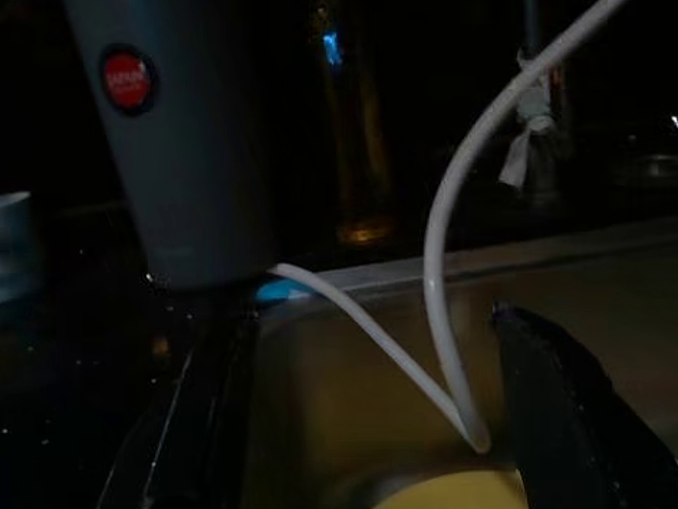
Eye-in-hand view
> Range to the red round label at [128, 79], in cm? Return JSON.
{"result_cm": 39.2}
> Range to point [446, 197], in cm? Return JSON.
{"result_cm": 33.9}
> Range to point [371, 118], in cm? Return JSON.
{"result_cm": 46.2}
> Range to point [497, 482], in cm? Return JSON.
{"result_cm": 46.6}
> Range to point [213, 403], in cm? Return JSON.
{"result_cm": 7.6}
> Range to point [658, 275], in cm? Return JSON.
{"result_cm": 44.4}
